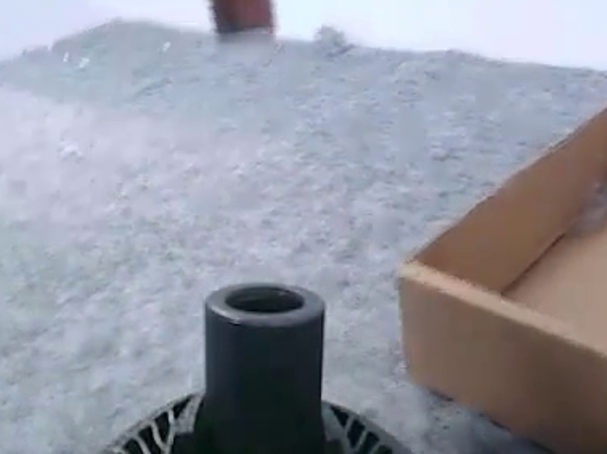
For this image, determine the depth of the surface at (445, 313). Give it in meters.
About 0.190m
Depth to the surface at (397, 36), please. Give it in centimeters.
About 49.8cm
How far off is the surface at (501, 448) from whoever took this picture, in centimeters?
About 19.2cm
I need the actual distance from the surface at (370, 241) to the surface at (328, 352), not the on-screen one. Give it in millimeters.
About 68mm
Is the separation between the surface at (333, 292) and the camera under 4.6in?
Nope
